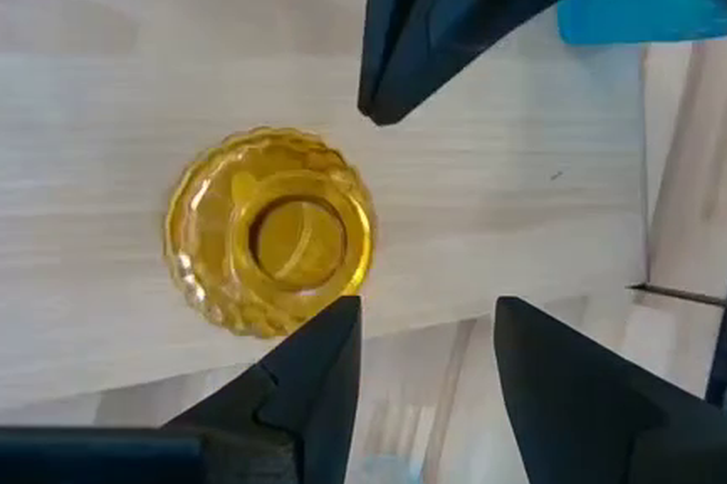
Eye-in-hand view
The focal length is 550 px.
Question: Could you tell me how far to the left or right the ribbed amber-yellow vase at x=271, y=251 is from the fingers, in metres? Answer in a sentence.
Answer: The left-right offset of the ribbed amber-yellow vase at x=271, y=251 with respect to the end effector is 0.039 metres left.

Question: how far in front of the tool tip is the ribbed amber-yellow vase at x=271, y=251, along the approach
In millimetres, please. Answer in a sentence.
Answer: In the pointing direction, the distance still to close between the jaws and the ribbed amber-yellow vase at x=271, y=251 is 28 millimetres.

